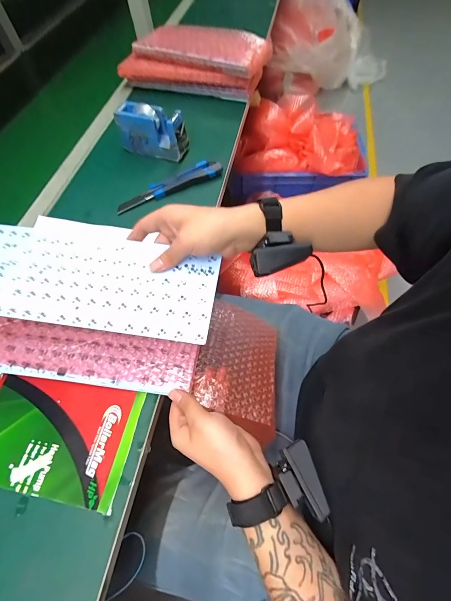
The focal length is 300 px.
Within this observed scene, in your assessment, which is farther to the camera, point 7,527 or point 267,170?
point 267,170

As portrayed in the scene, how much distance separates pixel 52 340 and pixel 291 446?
0.331 metres

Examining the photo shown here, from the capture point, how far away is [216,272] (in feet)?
1.179

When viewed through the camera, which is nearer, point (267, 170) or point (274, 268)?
point (274, 268)

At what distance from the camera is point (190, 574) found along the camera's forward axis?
16.51 inches

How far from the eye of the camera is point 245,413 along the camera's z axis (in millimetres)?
370

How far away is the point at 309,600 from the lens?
10.39 inches

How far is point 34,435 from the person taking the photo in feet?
1.168

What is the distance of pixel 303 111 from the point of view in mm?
1054

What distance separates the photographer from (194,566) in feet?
1.372

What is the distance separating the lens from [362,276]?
978 mm

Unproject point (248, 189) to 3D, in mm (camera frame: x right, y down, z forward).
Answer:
(87, -429, 1140)

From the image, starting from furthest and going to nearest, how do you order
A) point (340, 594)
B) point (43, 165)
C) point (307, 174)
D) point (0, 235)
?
point (43, 165) → point (307, 174) → point (0, 235) → point (340, 594)

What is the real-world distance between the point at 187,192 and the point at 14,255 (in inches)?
12.24

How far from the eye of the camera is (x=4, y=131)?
1187 millimetres

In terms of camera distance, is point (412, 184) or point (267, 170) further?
point (267, 170)

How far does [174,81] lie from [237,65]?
156 mm

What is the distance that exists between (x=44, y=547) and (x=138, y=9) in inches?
44.02

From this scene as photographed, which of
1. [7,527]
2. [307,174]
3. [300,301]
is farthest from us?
[307,174]

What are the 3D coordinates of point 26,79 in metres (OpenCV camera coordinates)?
(-0.720, -0.802, 1.073)

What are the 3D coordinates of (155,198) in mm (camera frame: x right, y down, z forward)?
(-129, -189, 547)

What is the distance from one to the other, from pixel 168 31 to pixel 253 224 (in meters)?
0.691

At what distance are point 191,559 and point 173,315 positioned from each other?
36.1 centimetres
